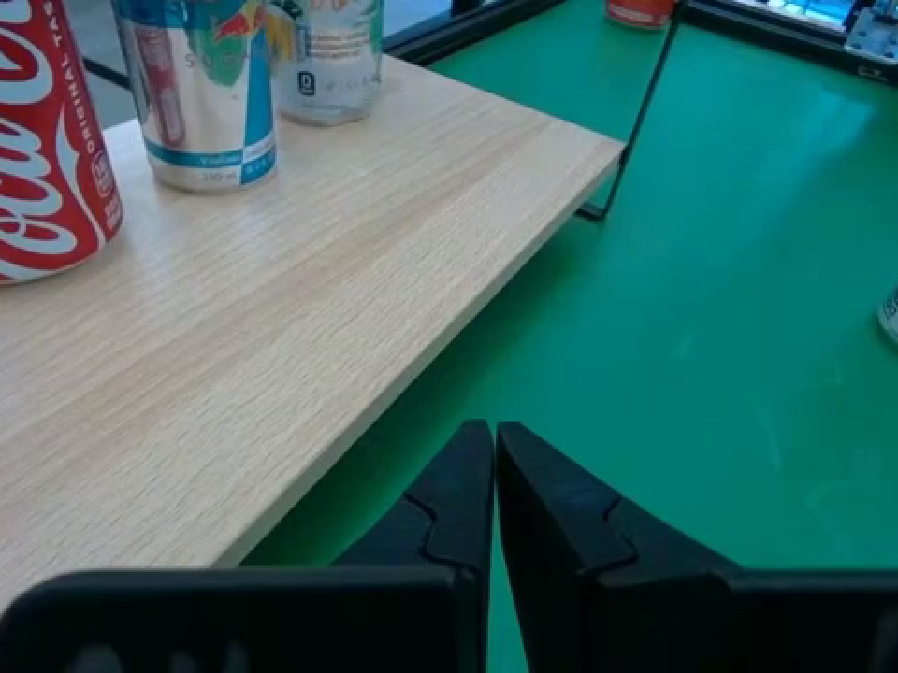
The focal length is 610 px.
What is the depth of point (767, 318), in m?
0.32
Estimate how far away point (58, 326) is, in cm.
19.1
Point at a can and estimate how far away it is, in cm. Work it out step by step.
Position in the image: (195, 43)
Opposite edges: (135, 98), (269, 87)
Span in pixels = sqrt((269 - 135)^2 + (98 - 87)^2) = 134 px
Physical span ≈ 5.1 cm
Depth = focal length * physical span / span in pixels = 610 * 5.1 / 134 = 23.2 cm
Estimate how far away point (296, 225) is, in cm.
24.7
